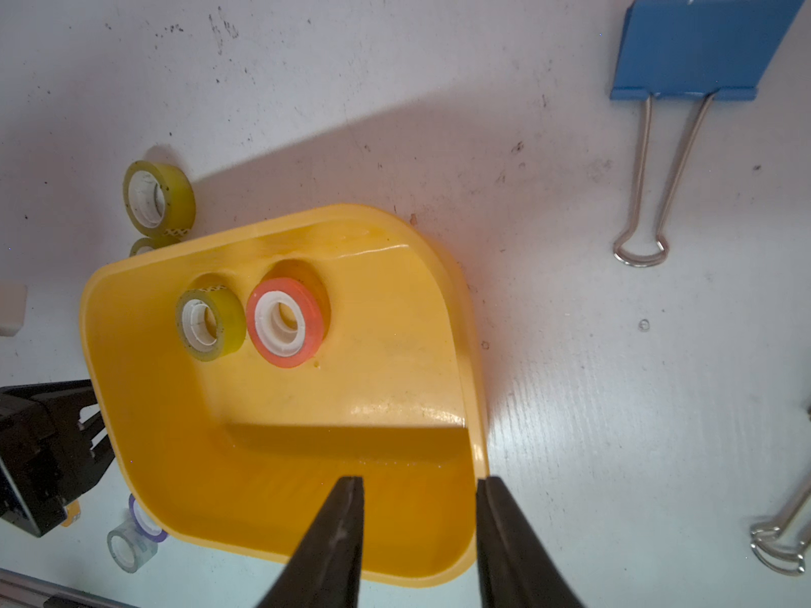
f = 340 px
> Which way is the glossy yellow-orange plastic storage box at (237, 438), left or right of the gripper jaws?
Left, that's it.
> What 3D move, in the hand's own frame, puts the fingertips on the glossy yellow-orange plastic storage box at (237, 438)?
It's 15.5cm left, 12.4cm down and 13.6cm forward in the gripper's frame.
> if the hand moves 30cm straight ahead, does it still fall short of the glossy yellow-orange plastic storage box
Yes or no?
No
